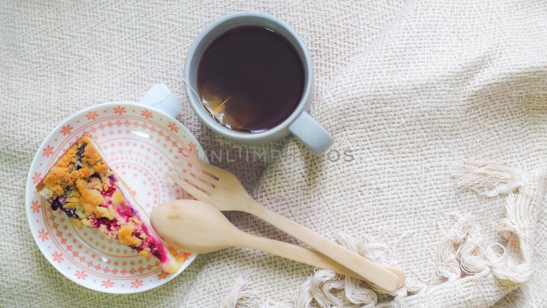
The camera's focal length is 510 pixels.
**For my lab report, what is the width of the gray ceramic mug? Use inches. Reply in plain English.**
Best guess: 3.4 inches.

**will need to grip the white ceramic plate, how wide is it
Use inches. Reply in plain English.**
That'd be about 5.9 inches.

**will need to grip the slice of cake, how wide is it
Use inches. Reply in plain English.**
Around 1.8 inches, I'd say.

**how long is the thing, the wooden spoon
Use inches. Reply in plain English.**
I'd guess 7.4 inches.

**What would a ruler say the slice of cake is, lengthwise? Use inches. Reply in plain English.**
I'd say 4.9 inches.

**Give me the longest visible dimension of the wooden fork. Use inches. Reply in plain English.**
7.8 inches end to end.

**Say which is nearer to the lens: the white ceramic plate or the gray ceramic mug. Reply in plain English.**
That would be the gray ceramic mug.

